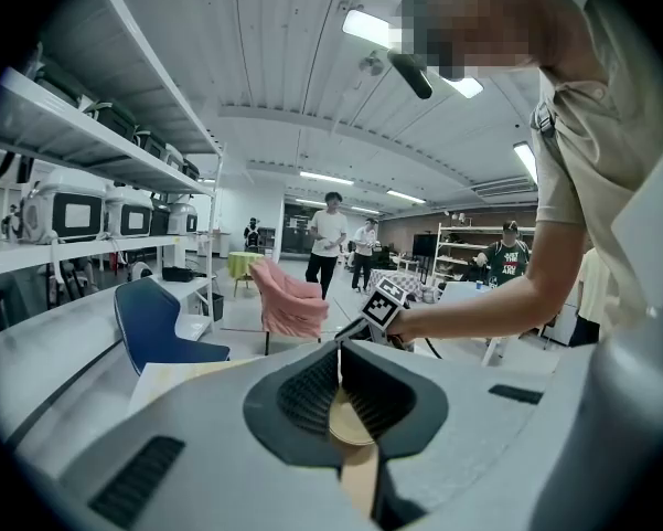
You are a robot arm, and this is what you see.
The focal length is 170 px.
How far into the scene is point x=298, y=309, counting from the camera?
around 131.3 centimetres

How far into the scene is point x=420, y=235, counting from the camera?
around 483.7 centimetres

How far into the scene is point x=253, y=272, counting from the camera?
around 122.4 centimetres

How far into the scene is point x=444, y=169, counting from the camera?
around 263.6 centimetres

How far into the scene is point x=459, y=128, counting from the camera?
around 154.6 centimetres

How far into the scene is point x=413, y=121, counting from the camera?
around 173.1 centimetres

